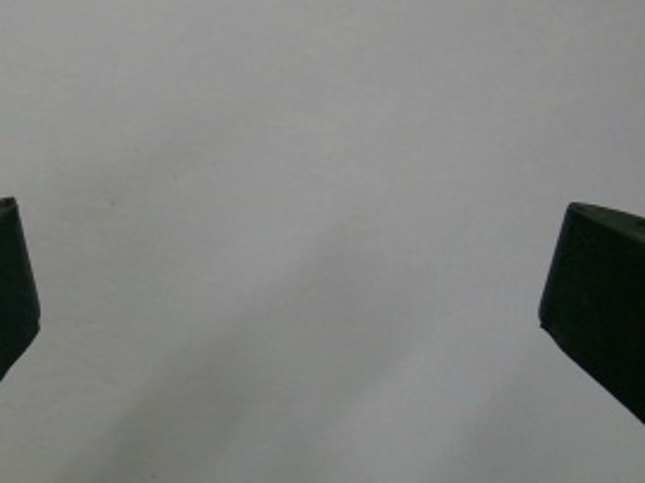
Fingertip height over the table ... 5.6cm.
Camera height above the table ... 15.1cm.
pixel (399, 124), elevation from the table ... 0.0cm.
